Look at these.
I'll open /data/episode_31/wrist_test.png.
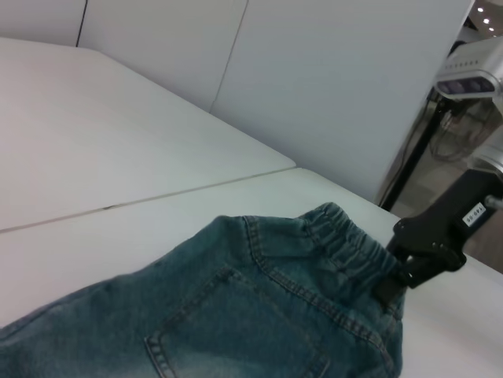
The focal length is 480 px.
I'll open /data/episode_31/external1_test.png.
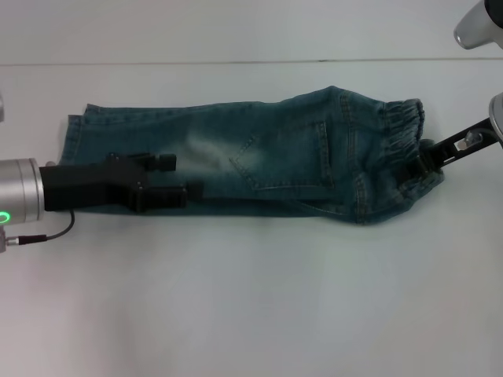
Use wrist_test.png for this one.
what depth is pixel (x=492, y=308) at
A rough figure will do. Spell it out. Twenty-four inches
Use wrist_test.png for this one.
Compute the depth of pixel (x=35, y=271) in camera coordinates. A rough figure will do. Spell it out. Fourteen inches
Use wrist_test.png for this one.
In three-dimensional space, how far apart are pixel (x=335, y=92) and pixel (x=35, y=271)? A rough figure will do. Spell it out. Twenty-five inches
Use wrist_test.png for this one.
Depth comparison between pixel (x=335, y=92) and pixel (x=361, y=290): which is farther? Pixel (x=335, y=92)
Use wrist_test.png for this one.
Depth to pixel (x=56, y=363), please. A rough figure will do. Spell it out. Twelve inches
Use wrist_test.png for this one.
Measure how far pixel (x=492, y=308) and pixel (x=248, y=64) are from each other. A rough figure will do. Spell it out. Twenty-three inches
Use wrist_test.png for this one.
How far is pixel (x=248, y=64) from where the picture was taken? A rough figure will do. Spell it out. Thirty-seven inches
